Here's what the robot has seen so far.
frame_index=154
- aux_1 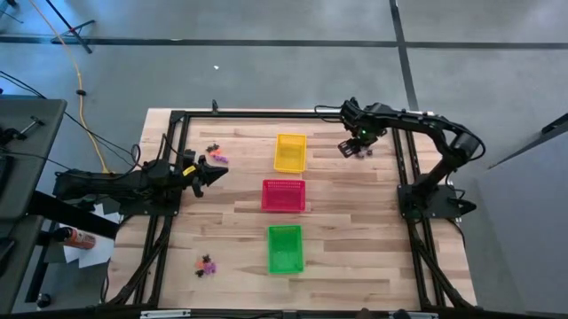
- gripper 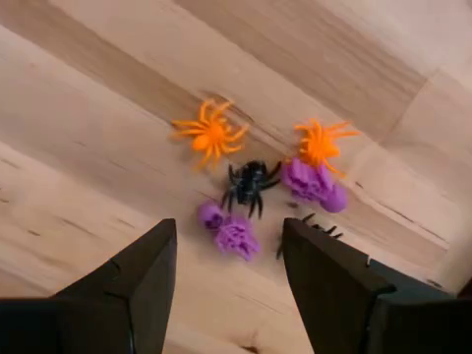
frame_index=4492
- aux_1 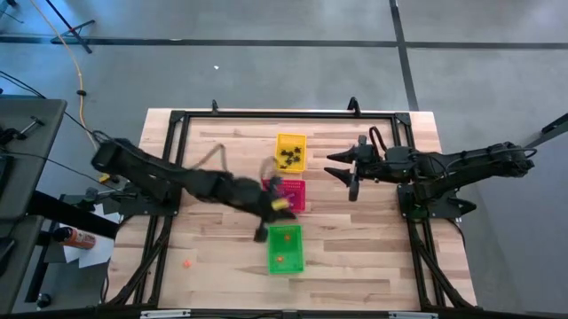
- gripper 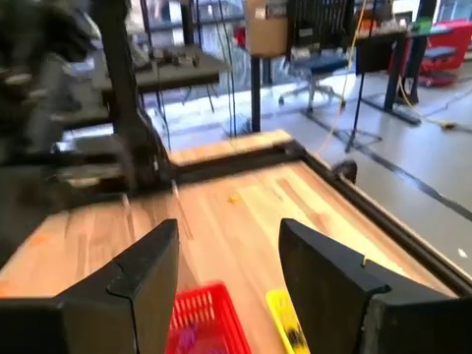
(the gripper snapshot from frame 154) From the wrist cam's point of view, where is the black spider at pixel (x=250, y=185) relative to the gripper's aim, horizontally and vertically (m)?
0.011 m to the right, 0.001 m up.
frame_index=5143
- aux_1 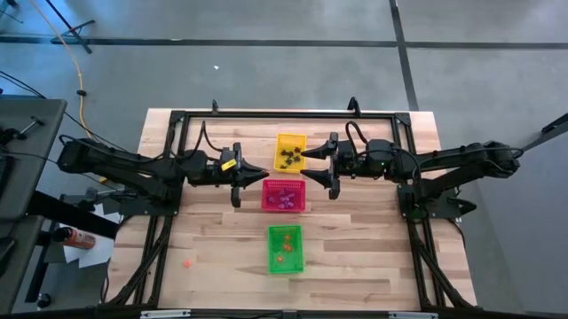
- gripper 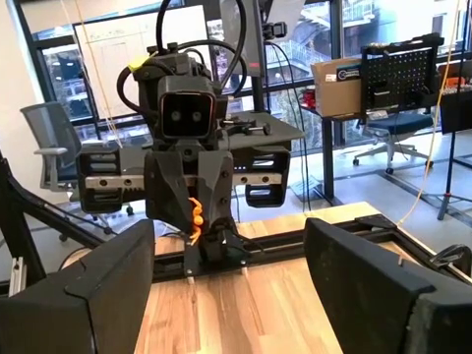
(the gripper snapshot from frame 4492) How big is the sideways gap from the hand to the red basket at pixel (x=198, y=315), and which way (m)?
0.019 m to the left.
